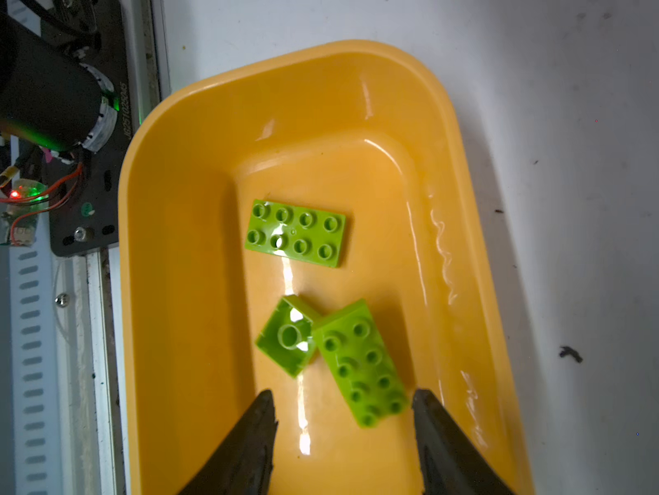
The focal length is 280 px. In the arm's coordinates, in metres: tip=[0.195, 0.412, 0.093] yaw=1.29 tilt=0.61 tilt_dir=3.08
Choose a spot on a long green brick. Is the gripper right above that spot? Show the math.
Long green brick: pixel (360, 364)
Going straight down, the gripper lands at: (352, 363)
Offset right in the image: about 0.003 m
Offset up in the image: about -0.001 m
Image right, in the arm's axes = (cos(yaw), sin(yaw)) = (cos(1.29), sin(1.29)) = (0.277, 0.961)
Image up, in the arm's axes = (-sin(yaw), cos(yaw)) = (-0.961, 0.277)
Move = offset right * image right + offset up * image up = 0.003 * (0.277, 0.961) + (-0.001) * (-0.961, 0.277) = (0.002, 0.003) m
Goal = tip + move = (0.195, 0.412) + (0.002, 0.003) = (0.197, 0.415) m
Distance to move = sqrt(0.002^2 + 0.003^2) = 0.004 m
Lined up (within 0.02 m)? 0.004 < 0.02, so yes
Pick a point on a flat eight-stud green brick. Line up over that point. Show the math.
Flat eight-stud green brick: pixel (295, 233)
Going straight down, the gripper lands at: (352, 363)
Offset right in the image: about -0.039 m
Offset up in the image: about 0.069 m
Image right, in the arm's axes = (cos(yaw), sin(yaw)) = (cos(1.29), sin(1.29)) = (0.277, 0.961)
Image up, in the arm's axes = (-sin(yaw), cos(yaw)) = (-0.961, 0.277)
Move = offset right * image right + offset up * image up = -0.039 * (0.277, 0.961) + 0.069 * (-0.961, 0.277) = (-0.077, -0.018) m
Goal = tip + move = (0.195, 0.412) + (-0.077, -0.018) = (0.118, 0.394) m
Distance to move = sqrt((-0.077)^2 + (-0.018)^2) = 0.079 m
Lined up already (within 0.02 m)? 0.079 >= 0.02, so no
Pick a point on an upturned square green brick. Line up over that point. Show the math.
Upturned square green brick: pixel (288, 336)
Going straight down, the gripper lands at: (352, 363)
Offset right in the image: about -0.040 m
Offset up in the image: about 0.009 m
Image right, in the arm's axes = (cos(yaw), sin(yaw)) = (cos(1.29), sin(1.29)) = (0.277, 0.961)
Image up, in the arm's axes = (-sin(yaw), cos(yaw)) = (-0.961, 0.277)
Move = offset right * image right + offset up * image up = -0.040 * (0.277, 0.961) + 0.009 * (-0.961, 0.277) = (-0.020, -0.036) m
Goal = tip + move = (0.195, 0.412) + (-0.020, -0.036) = (0.175, 0.376) m
Distance to move = sqrt((-0.020)^2 + (-0.036)^2) = 0.041 m
Lined up already (within 0.02 m)? 0.041 >= 0.02, so no
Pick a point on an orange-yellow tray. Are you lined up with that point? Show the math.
Orange-yellow tray: pixel (129, 257)
Going straight down, the gripper lands at: (352, 363)
Offset right in the image: about -0.104 m
Offset up in the image: about 0.049 m
Image right, in the arm's axes = (cos(yaw), sin(yaw)) = (cos(1.29), sin(1.29)) = (0.277, 0.961)
Image up, in the arm's axes = (-sin(yaw), cos(yaw)) = (-0.961, 0.277)
Move = offset right * image right + offset up * image up = -0.104 * (0.277, 0.961) + 0.049 * (-0.961, 0.277) = (-0.076, -0.086) m
Goal = tip + move = (0.195, 0.412) + (-0.076, -0.086) = (0.119, 0.326) m
Distance to move = sqrt((-0.076)^2 + (-0.086)^2) = 0.115 m
Lined up (within 0.02 m)? 0.115 >= 0.02, so no
